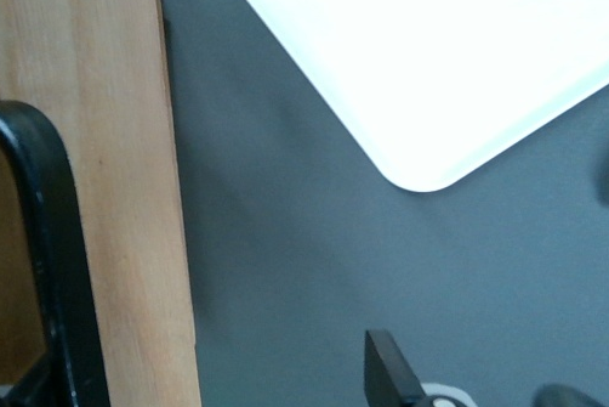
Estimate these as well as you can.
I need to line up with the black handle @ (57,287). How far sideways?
left: 0.037m
